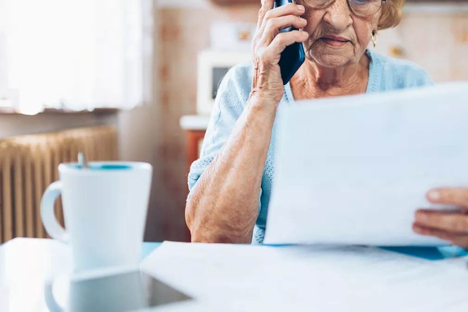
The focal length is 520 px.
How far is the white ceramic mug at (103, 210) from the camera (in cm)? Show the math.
Endpoints: (94, 161), (94, 269)
True size ≈ 11.9 cm
Apparent size = 269 − 161 = 108 px
Depth = focal length × true size ÷ apparent size = 520 × 11.9 ÷ 108 = 57.3 cm
